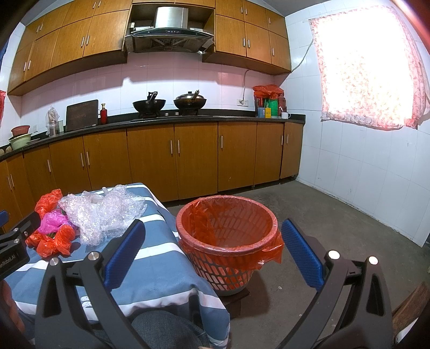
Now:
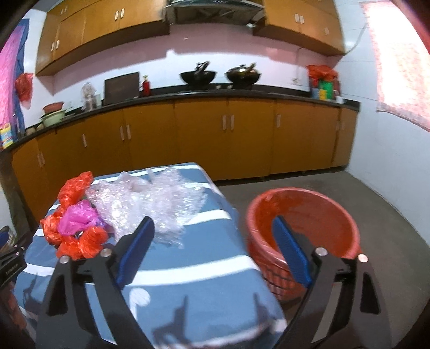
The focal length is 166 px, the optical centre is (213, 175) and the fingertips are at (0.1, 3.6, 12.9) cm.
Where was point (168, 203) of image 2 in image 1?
[116, 209]
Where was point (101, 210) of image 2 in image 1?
[70, 215]
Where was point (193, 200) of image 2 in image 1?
[136, 208]
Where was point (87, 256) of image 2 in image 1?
[61, 248]
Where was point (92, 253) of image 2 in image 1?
[64, 246]
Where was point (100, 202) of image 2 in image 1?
[69, 209]
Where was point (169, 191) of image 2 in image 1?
[118, 201]
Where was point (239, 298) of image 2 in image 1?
[166, 271]
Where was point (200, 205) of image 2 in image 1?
[141, 211]
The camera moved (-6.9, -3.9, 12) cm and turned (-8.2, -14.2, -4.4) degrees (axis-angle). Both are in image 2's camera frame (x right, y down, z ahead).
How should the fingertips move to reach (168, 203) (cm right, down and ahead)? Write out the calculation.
Same point in image 1: (116, 209)
Lens distortion: too large to triangulate
Estimated depth ≈ 30.8 cm
Right of the camera ≈ -8.8 cm
Down from the camera ≈ 5.5 cm
From the fingertips = (right, down, depth) - fingertips = (-8.8, 5.5, 30.8) - (0.1, 3.6, 12.9) = (-8.9, 1.9, 17.9) cm
Between the fingers? no
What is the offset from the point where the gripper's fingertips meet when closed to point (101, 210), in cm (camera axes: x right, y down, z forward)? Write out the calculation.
Same point in image 1: (70, 215)
Lens distortion: too large to triangulate
Estimated depth ≈ 25.6 cm
Right of the camera ≈ -21.4 cm
Down from the camera ≈ 6.8 cm
From the fingertips = (right, down, depth) - fingertips = (-21.4, 6.8, 25.6) - (0.1, 3.6, 12.9) = (-21.5, 3.2, 12.7) cm
Between the fingers? no
